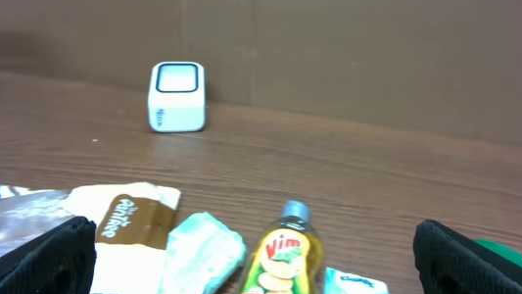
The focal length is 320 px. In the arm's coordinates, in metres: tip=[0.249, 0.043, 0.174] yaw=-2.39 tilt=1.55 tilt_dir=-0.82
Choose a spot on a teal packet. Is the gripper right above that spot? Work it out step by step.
Teal packet: pixel (340, 280)
Going straight down, the gripper lands: below the picture
Gap right in the picture ≈ 0.073 m
Gap up in the picture ≈ 0.109 m
Picture right, in the arm's axes = (cos(yaw), sin(yaw)) = (cos(-2.39), sin(-2.39)) = (-0.731, -0.683)
Picture up, in the arm's axes = (-sin(yaw), cos(yaw)) = (0.683, -0.731)
Move = gap right × picture right + gap up × picture up = 0.073 × (-0.731, -0.683) + 0.109 × (0.683, -0.731) = (0.021, -0.130) m
Goal = tip + move = (0.249, 0.043) + (0.021, -0.130) = (0.270, -0.087) m
Length of the move = √(0.021² + (-0.130)²) = 0.132 m
Lined up (within 0.02 m)? 0.132 ≥ 0.02, so no
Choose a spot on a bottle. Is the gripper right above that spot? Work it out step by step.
Bottle: pixel (286, 257)
Going straight down, the gripper lands: below the picture
Gap right in the picture ≈ 0.027 m
Gap up in the picture ≈ 0.116 m
Picture right, in the arm's axes = (cos(yaw), sin(yaw)) = (cos(-2.39), sin(-2.39)) = (-0.731, -0.683)
Picture up, in the arm's axes = (-sin(yaw), cos(yaw)) = (0.683, -0.731)
Move = gap right × picture right + gap up × picture up = 0.027 × (-0.731, -0.683) + 0.116 × (0.683, -0.731) = (0.059, -0.103) m
Goal = tip + move = (0.249, 0.043) + (0.059, -0.103) = (0.308, -0.060) m
Length of the move = √(0.059² + (-0.103)²) = 0.119 m
Lined up (within 0.02 m)? 0.119 ≥ 0.02, so no
